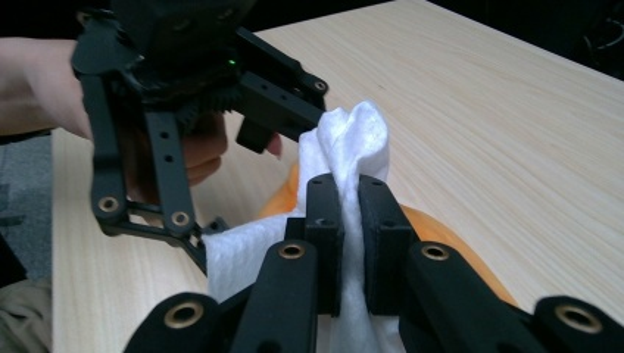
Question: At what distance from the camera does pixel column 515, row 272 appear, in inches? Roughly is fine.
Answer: Maybe 8 inches.

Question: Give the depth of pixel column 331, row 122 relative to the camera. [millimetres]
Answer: Roughly 141 millimetres.

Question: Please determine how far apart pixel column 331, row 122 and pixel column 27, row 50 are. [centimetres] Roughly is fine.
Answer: That's roughly 17 centimetres.

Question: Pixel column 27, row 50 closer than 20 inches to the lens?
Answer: yes

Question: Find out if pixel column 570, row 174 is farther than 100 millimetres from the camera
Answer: yes

